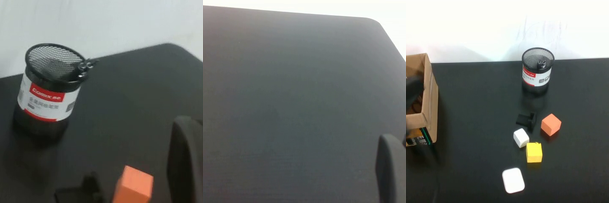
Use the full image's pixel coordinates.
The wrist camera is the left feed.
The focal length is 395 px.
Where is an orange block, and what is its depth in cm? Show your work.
Position in the image: (132, 190)
Endpoints: (117, 184), (150, 198)
Size in the image = √((150 − 117)² + (198 − 184)²) = 36 px
True size ≈ 4.1 cm
Distance from the camera = focal length × true size ÷ size in the image = 395 × 4.1 ÷ 36 = 45.0 cm
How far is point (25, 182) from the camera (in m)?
0.471
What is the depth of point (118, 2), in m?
0.682
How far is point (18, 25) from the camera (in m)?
0.581
